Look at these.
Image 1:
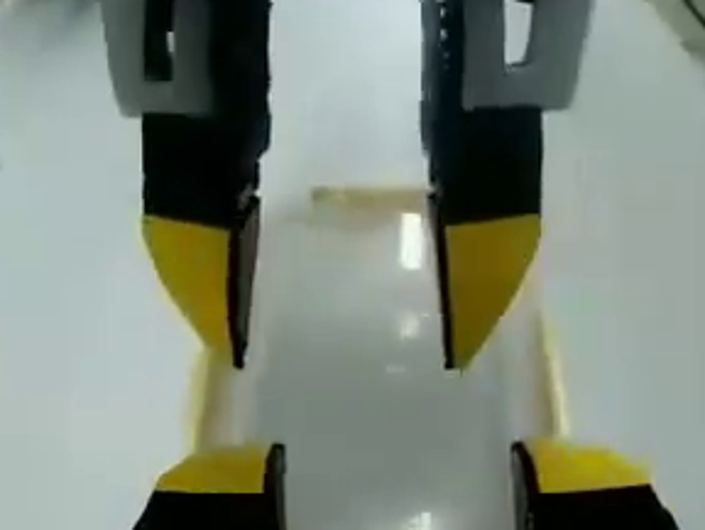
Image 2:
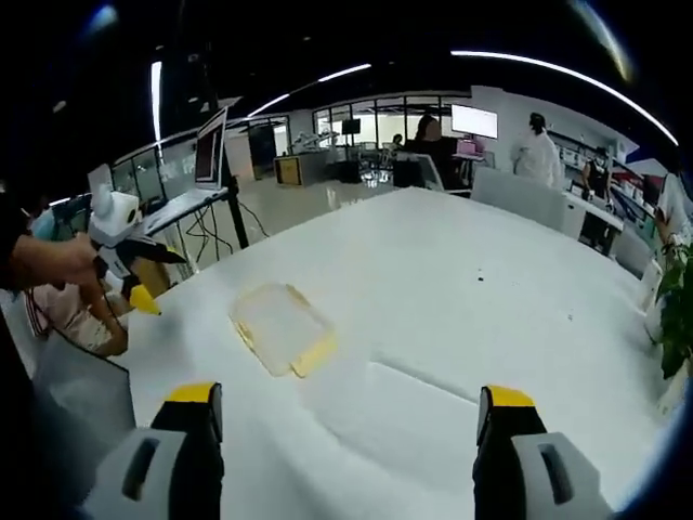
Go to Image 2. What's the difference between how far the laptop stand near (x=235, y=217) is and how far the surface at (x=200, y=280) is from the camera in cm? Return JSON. {"value_cm": 31}
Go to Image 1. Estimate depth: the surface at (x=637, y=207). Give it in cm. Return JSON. {"value_cm": 28}
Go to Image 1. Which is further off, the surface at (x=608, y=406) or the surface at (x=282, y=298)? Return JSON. {"value": "surface at (x=282, y=298)"}
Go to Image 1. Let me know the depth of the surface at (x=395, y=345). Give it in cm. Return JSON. {"value_cm": 24}
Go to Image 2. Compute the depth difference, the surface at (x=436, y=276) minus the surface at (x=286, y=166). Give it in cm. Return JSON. {"value_cm": -419}
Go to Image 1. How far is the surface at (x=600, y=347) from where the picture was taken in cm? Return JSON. {"value_cm": 23}
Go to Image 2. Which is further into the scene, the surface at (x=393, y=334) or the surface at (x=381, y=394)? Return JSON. {"value": "surface at (x=393, y=334)"}
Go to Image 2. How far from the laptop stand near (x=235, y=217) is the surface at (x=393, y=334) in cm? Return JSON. {"value_cm": 72}
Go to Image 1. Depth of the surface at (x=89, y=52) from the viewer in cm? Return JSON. {"value_cm": 43}
